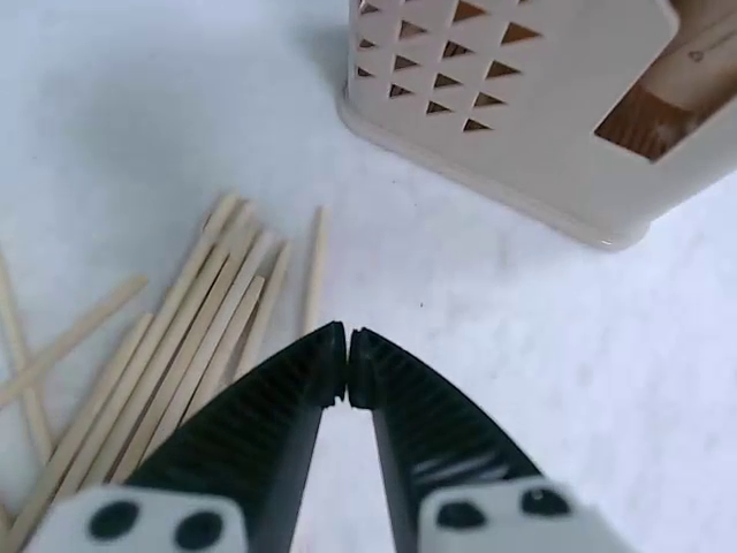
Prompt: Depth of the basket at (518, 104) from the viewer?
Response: 6.9 inches

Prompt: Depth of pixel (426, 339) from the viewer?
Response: 8.1 inches

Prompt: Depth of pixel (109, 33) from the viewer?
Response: 9.9 inches

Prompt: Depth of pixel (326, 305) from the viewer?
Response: 8.2 inches

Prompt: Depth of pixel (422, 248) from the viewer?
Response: 8.6 inches

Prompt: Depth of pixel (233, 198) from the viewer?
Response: 8.8 inches

